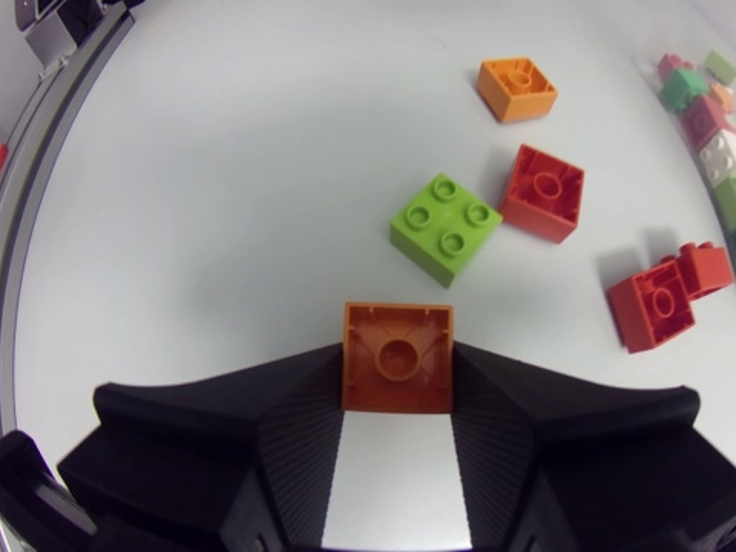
How much distance separates the camera from the orange brick at (x=396, y=356)?
9.8 centimeters

Identify whichever of point (x=187, y=78) and point (x=469, y=382) lies farther from the camera.
Point (x=187, y=78)

camera to point (x=672, y=216) distance pls
14.1 centimeters

Point (x=643, y=302) or point (x=131, y=287), farther from camera?
Point (x=131, y=287)

how far is it the orange brick at (x=396, y=356) to point (x=643, y=302)
10.1 centimeters

Which of the two, point (x=634, y=482) or point (x=514, y=250), is further from the camera?
Point (x=514, y=250)

